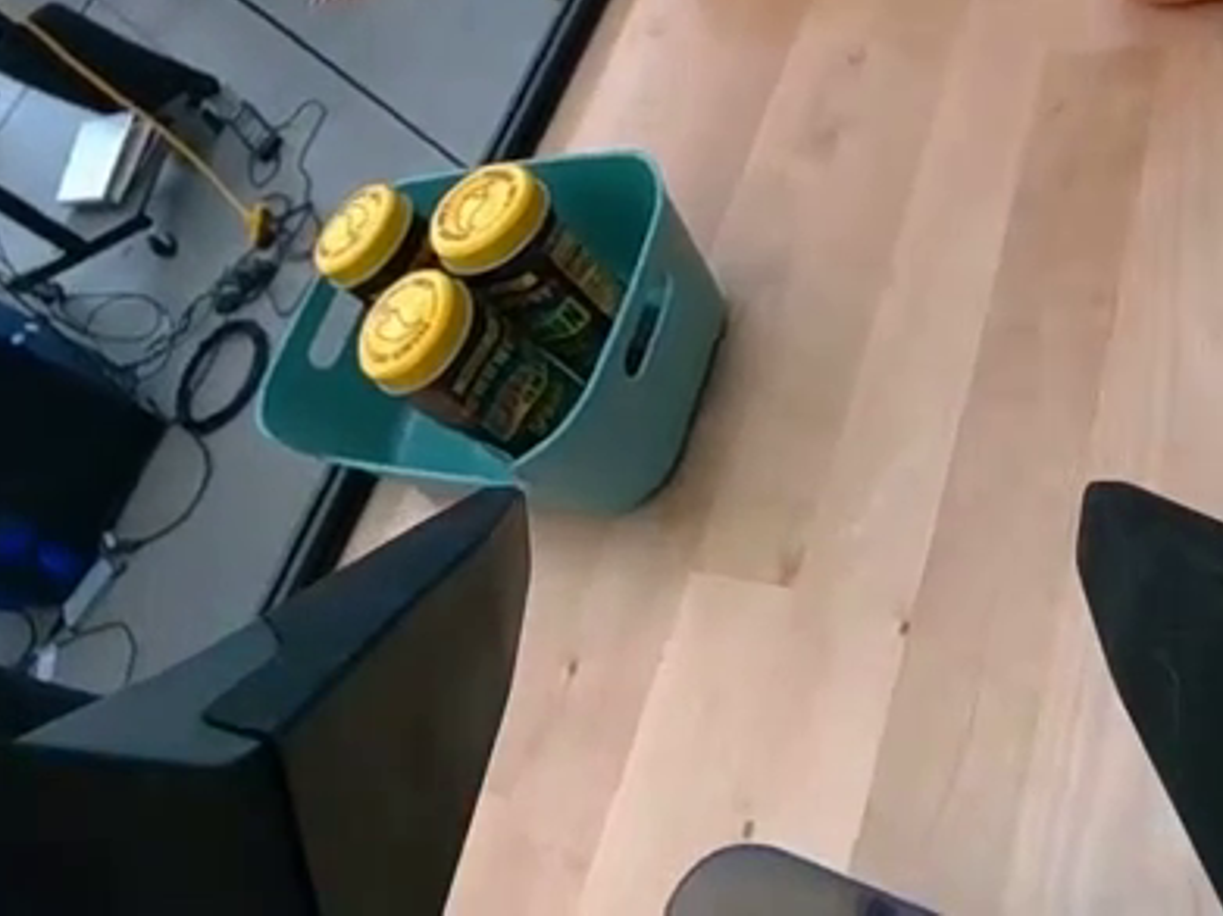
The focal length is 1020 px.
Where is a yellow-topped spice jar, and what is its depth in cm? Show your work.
Pixel: (505, 245)
Edge pixels: (498, 307), (564, 229)
Size in the image = √((564 - 498)² + (307 - 229)²) = 102 px
Physical size ≈ 4.1 cm
Distance = focal length · physical size / size in the image = 1020 · 4.1 / 102 = 41.0 cm
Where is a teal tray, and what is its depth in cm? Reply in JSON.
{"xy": [595, 467], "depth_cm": 38.7}
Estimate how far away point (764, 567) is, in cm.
38.3
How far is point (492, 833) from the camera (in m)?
0.384
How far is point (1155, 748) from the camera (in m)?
0.091
